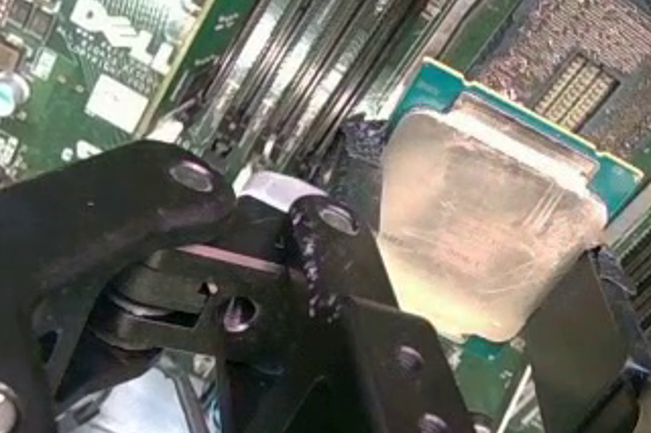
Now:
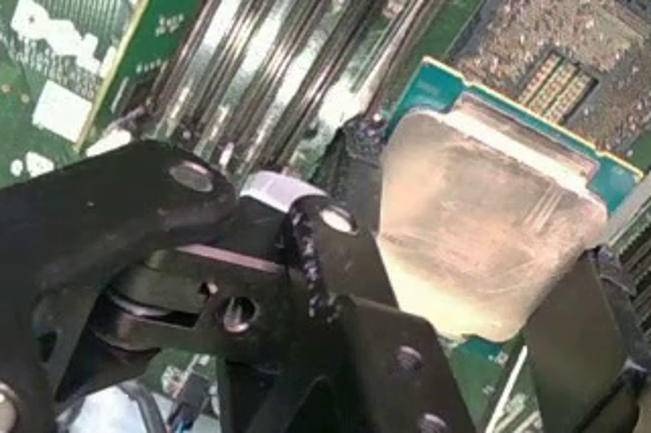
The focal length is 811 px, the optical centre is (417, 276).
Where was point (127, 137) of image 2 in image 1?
[179, 127]
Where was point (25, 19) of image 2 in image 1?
[84, 14]
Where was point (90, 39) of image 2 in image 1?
[144, 35]
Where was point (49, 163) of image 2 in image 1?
[99, 151]
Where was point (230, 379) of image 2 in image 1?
on the gripper
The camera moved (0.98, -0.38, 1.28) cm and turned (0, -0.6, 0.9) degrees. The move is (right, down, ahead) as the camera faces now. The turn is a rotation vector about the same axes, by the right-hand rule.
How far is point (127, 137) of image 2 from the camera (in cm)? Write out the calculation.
Same point in image 1: (179, 127)
Lens distortion: small
Without the rotation = (179, 127) rotated by (0, 0.6, -0.9) degrees = (186, 131)
Parallax in x = 186 - 127 = 59 px
Pixels from centre = 186 - 417 = -231 px
Depth = (focal length · move right - pixels from centre · move ahead) / parallax = (811 · 0.98 - (-231) · 1.28) / 59 = (794.78 - (-295.68)) / 59 = 1090.46 / 59 = 18.5 cm
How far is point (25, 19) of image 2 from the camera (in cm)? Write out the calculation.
Same point in image 1: (84, 14)
Lens distortion: small
Without the rotation = (84, 14) rotated by (0, 0.6, -0.9) degrees = (90, 20)
Parallax in x = 90 - 25 = 65 px
Pixels from centre = 90 - 417 = -327 px
Depth = (focal length · move right - pixels from centre · move ahead) / parallax = (811 · 0.98 - (-327) · 1.28) / 65 = (794.78 - (-418.56)) / 65 = 1213.34 / 65 = 18.7 cm
